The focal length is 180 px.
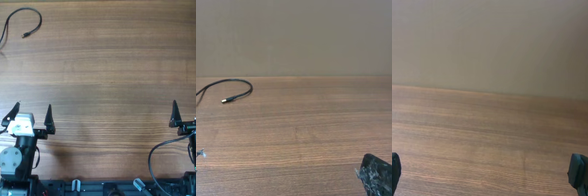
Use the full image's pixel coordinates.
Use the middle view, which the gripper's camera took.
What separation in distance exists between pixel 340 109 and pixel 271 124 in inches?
7.34

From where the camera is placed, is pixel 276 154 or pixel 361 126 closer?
pixel 276 154

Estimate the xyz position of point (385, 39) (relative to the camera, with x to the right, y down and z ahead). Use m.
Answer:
(0.306, -0.199, 0.618)

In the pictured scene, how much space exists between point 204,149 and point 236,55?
349mm

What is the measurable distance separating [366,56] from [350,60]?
5.6 cm

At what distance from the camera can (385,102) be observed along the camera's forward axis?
51.1 centimetres

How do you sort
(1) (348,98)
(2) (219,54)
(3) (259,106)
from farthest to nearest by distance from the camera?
(2) (219,54) > (1) (348,98) > (3) (259,106)

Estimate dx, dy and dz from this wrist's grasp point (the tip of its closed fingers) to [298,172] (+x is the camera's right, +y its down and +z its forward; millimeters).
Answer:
(16, 88, 194)

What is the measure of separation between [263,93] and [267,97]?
0.078ft

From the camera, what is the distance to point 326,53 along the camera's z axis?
2.010ft

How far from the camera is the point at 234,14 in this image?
506 mm

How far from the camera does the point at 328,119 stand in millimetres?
424

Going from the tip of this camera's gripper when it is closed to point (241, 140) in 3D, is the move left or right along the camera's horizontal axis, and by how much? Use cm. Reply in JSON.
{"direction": "left", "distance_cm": 9.6}

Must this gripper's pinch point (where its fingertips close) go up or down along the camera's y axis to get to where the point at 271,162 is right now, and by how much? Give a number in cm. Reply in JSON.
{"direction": "down", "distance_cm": 7.8}

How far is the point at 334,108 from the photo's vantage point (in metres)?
0.467

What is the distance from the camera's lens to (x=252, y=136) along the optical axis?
35.0 centimetres

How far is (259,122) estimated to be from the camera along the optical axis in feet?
1.285

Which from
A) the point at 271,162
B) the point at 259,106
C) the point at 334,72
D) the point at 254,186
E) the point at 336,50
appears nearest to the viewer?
the point at 254,186

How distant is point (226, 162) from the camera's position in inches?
11.47

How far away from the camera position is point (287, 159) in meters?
0.309

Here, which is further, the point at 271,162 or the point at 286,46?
the point at 286,46

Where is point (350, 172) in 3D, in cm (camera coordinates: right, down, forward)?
(9.3, 12.3, 29.8)

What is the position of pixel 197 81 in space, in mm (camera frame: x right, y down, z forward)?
(-312, -52, 545)

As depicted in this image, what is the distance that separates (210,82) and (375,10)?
1.849ft

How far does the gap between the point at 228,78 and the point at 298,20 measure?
0.962 ft

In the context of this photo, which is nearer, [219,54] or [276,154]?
[276,154]

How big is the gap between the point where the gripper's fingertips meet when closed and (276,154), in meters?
0.233
